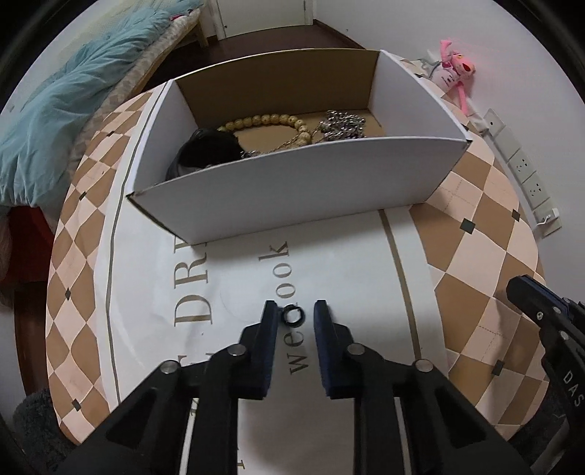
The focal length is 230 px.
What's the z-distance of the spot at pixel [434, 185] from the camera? Approx. 0.126 m
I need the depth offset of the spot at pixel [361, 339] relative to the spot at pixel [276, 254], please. Approx. -0.021 m
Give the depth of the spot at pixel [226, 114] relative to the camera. Approx. 0.170 m
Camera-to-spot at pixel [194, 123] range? Approx. 0.164 m
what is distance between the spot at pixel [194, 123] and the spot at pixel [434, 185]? Approx. 0.201 m
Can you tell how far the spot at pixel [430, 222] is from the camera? Approx. 0.144 m
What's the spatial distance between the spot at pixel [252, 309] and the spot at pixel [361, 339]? Approx. 0.069 m
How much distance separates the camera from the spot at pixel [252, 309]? Approx. 0.132 m
